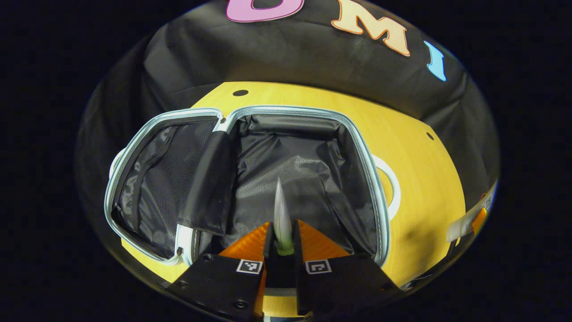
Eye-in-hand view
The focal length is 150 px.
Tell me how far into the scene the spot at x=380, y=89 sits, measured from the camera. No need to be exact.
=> 43 cm.
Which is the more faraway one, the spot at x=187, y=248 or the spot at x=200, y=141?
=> The spot at x=200, y=141.
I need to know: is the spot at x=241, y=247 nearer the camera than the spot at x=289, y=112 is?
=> Yep.
